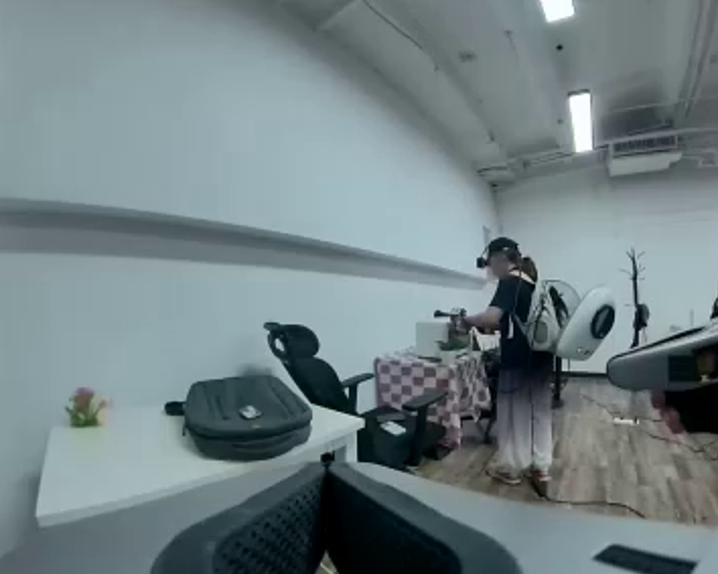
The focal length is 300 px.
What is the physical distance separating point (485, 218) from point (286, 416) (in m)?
4.56

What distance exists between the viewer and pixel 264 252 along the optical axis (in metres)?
1.60

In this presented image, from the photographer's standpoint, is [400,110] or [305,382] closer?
[305,382]

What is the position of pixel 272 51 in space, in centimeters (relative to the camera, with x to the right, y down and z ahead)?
(-47.5, -142.0, 156.0)

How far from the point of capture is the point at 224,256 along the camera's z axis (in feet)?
4.60

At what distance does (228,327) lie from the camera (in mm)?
1381

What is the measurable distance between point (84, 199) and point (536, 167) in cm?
547.3

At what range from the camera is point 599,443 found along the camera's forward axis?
1.99 meters

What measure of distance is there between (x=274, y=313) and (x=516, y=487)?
1.80 m

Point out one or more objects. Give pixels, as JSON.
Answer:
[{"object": "bag", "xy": [248, 414]}]

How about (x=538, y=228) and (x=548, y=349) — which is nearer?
(x=548, y=349)

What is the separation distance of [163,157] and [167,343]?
0.78 metres

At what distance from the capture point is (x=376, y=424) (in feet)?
5.34

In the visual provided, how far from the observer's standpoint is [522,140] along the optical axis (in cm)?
396.6

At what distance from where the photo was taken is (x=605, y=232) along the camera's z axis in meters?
4.00

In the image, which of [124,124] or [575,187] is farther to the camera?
[575,187]

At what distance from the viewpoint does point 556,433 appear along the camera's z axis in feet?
7.57

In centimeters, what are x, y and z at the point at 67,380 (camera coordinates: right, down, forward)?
(-106.8, 32.9, 80.7)
